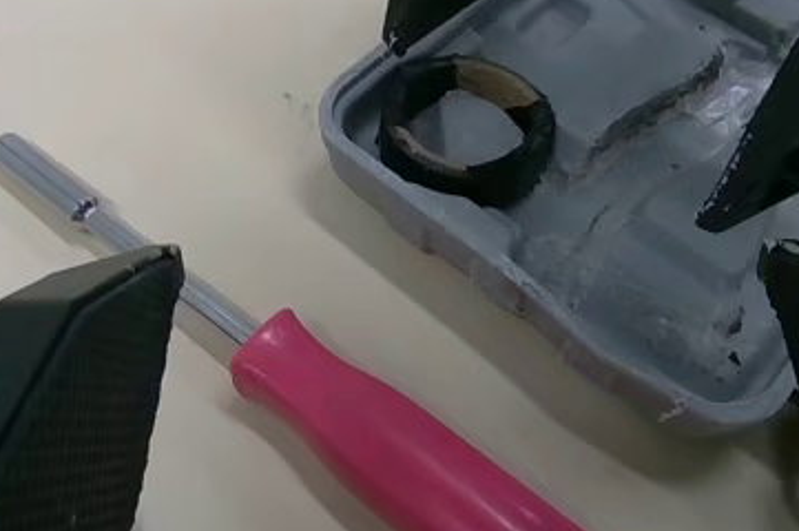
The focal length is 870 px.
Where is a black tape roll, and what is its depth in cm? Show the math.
Pixel: (505, 180)
Edge pixels: (383, 101), (550, 152)
Size in pixels = √((550 − 383)² + (152 − 101)²) = 175 px
True size ≈ 4.2 cm
Distance = focal length × true size ÷ size in pixels = 870 × 4.2 ÷ 175 = 20.9 cm
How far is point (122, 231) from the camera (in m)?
0.212
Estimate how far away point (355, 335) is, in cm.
20.2
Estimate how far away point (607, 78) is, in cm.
23.4
